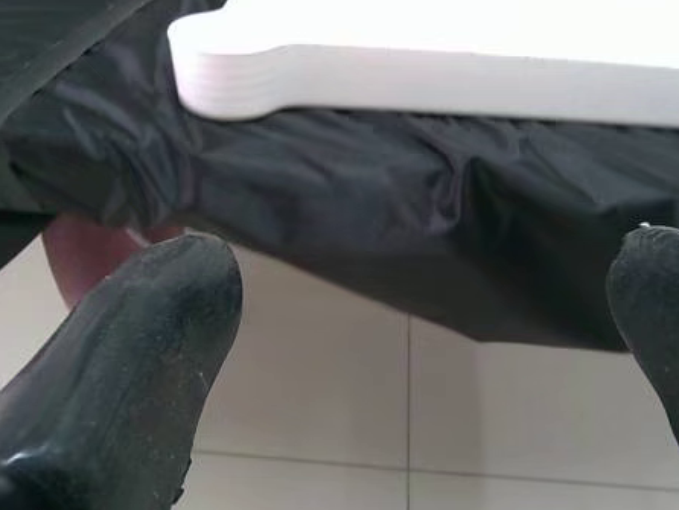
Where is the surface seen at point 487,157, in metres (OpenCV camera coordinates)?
(0.072, -0.047, 0.290)

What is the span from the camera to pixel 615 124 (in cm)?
33.0

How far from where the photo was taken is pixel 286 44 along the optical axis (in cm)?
29.6

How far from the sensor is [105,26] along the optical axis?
38.7 centimetres

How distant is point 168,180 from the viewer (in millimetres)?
293

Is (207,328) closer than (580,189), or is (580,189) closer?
(207,328)

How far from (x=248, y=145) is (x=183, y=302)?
0.223 meters

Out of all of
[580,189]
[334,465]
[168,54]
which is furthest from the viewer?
[334,465]

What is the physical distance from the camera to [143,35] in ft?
1.231

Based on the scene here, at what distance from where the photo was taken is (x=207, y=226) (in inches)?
12.00

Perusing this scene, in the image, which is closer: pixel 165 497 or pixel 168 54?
pixel 165 497

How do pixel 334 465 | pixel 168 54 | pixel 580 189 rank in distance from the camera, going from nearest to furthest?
pixel 580 189, pixel 168 54, pixel 334 465

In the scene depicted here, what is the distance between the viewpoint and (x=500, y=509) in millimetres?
875

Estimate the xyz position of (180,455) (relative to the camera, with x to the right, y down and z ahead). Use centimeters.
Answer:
(-2.1, 2.6, 8.4)

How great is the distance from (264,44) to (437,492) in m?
0.769

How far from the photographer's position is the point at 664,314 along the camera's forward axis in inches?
3.37

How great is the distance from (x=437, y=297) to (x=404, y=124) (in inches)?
3.69

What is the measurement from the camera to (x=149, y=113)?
0.972ft

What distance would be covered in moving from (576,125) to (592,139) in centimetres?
1.5

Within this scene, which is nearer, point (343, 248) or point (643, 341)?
point (643, 341)

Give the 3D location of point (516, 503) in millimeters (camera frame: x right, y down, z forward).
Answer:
(256, 357, 882)

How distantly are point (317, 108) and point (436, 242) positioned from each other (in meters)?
0.095

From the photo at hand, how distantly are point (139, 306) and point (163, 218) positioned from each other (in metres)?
0.240
